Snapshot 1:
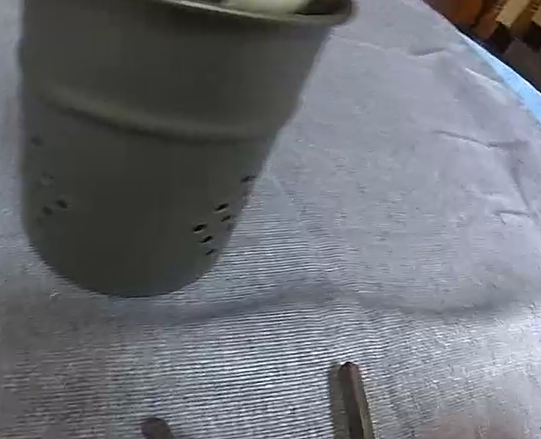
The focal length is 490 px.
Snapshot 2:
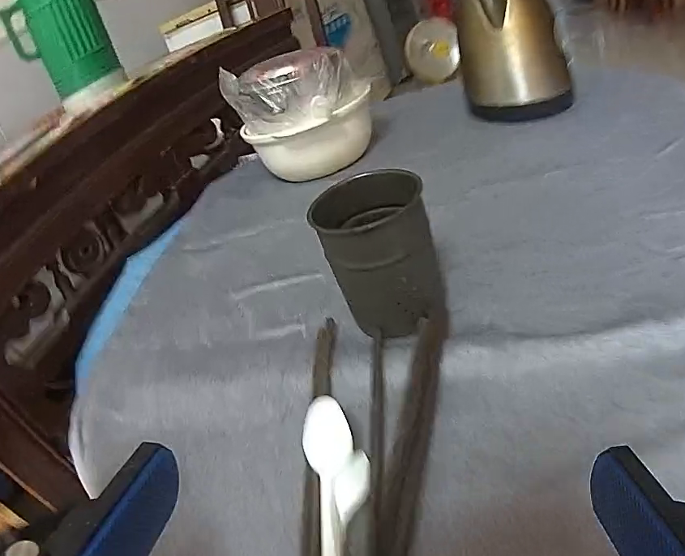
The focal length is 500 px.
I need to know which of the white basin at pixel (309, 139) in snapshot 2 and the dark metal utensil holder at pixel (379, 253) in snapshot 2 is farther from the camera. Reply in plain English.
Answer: The white basin, I'd say.
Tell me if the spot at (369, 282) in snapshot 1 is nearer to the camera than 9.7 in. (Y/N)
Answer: Y
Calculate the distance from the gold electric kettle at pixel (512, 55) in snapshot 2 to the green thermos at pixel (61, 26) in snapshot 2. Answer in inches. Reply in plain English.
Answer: Around 27.6 in, point to point.
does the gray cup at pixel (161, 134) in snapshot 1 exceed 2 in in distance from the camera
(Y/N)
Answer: Y
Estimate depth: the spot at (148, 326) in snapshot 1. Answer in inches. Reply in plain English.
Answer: About 5.7 in.
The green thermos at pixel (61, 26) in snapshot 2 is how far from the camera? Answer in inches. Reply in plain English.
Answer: 25.9 in or so.
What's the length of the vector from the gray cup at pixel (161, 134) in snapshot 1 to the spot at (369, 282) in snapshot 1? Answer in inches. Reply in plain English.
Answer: It's about 4.7 in.
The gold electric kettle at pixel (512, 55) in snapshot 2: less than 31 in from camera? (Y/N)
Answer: Y
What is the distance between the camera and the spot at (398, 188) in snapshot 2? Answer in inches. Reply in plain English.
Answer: Estimated at 13.9 in.
